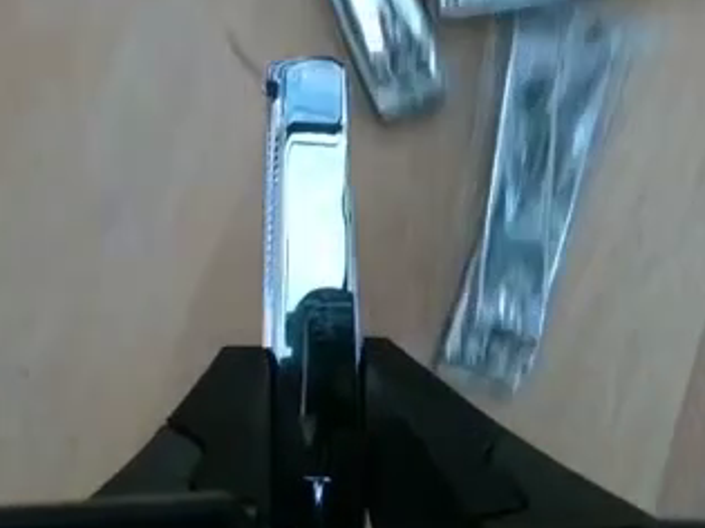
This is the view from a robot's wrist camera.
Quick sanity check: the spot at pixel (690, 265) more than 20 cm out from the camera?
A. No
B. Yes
A. No
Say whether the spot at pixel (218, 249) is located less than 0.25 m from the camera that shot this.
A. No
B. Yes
B. Yes
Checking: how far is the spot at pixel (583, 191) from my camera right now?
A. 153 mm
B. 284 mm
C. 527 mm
A. 153 mm
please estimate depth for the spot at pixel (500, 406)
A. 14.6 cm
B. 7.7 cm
A. 14.6 cm
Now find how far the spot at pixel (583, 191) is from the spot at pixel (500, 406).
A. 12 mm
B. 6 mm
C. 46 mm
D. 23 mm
C. 46 mm
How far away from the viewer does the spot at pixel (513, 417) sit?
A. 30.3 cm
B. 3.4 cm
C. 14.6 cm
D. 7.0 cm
C. 14.6 cm
